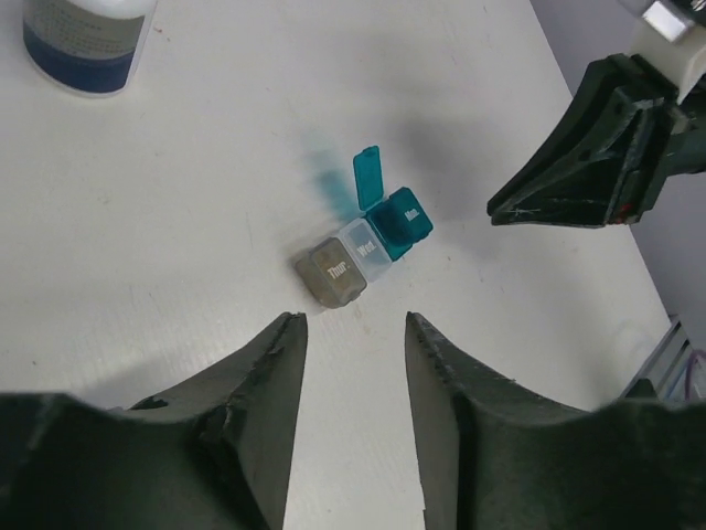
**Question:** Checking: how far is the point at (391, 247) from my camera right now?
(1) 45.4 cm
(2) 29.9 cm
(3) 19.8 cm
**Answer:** 2

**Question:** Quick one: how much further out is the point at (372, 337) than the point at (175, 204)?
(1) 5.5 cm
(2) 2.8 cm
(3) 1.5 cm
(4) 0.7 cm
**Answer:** 1

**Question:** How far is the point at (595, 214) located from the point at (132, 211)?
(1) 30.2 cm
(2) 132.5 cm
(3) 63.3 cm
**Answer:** 1

